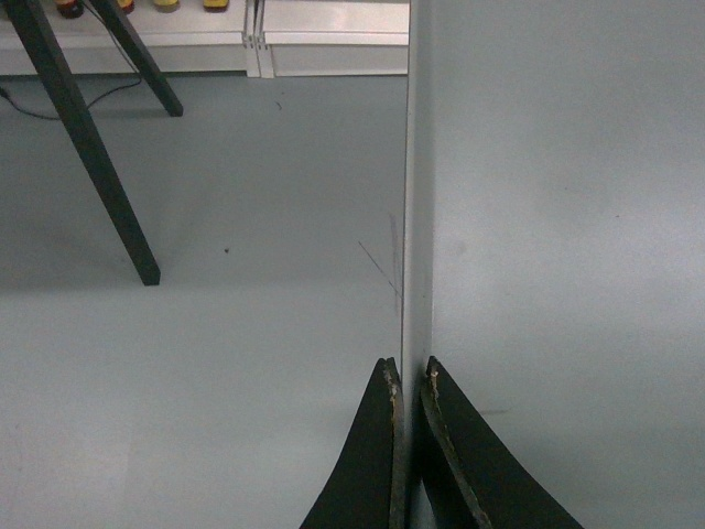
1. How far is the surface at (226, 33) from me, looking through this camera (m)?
Looks like 1.206 metres.
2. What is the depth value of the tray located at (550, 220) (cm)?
About 11.8 centimetres from the camera.
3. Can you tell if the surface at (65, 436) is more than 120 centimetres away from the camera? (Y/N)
N
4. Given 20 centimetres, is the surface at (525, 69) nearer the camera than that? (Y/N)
Y
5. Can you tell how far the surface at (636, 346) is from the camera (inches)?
4.4 inches from the camera.
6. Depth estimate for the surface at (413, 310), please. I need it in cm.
About 10.0 centimetres.
